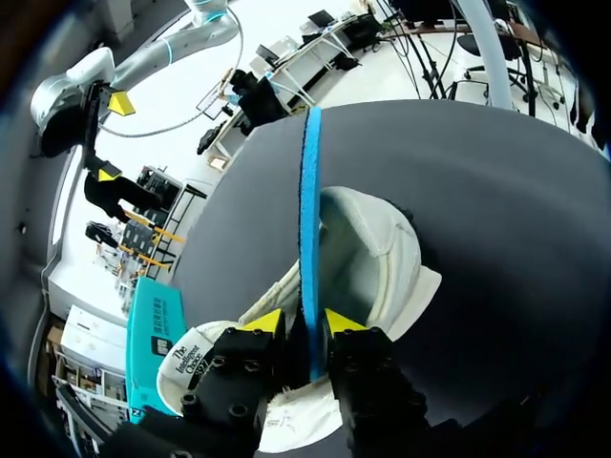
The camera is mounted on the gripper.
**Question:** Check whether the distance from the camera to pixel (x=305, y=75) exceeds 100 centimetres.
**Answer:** Yep

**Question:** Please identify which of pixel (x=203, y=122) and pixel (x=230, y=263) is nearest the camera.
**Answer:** Pixel (x=230, y=263)

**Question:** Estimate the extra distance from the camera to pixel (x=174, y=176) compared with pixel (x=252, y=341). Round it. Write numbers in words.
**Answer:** Two hundred thirty centimetres

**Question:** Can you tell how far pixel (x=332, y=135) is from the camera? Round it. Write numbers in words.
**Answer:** Thirty-five centimetres

